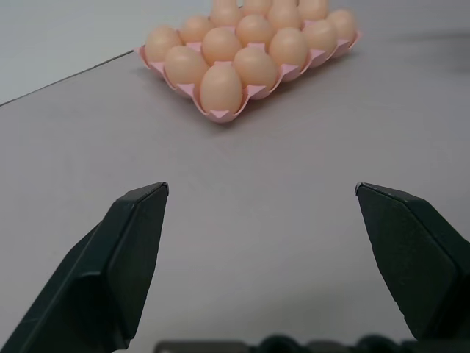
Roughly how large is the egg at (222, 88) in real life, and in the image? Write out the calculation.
True size ≈ 3.7 cm
Edges: (200, 88), (241, 88)
Size in the image = 241 - 200 = 41 px
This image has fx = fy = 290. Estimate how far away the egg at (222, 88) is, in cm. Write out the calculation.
Distance from the camera = focal length * true size / size in the image = 290 * 3.7 / 41 = 26.2 cm
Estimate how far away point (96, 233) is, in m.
0.07
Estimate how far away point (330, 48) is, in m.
0.30
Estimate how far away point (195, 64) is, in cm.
26.7
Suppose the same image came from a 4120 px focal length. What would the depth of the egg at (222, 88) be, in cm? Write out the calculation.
Distance from the camera = focal length * true size / size in the image = 4120 * 3.7 / 41 = 371.8 cm
